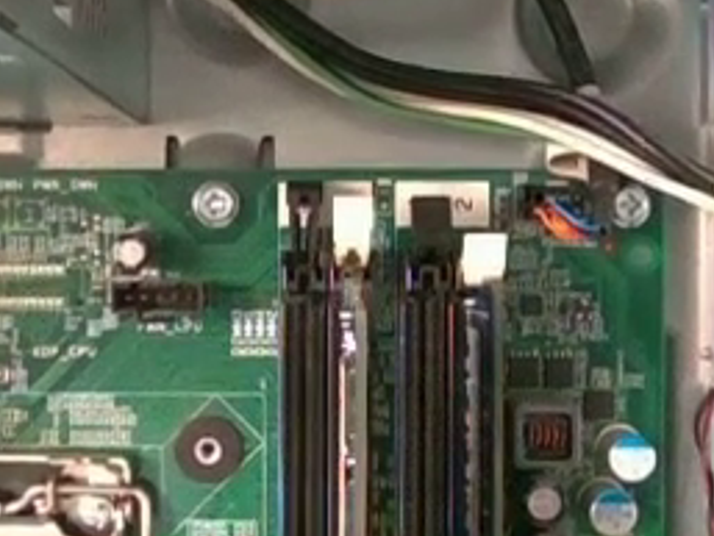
Give the 3D distance separating the spot at (359, 256) and the spot at (248, 95). Measure in mm. Tell me briefly. -> About 44 mm, straight-line.
How far is the spot at (540, 190) from the spot at (615, 15) in mm? Tell me briefly. -> 39 mm
Find the real distance, not the image one, between the spot at (6, 448) and the spot at (318, 401). Measure in mm. Tell me briefly. -> Estimated: 57 mm.
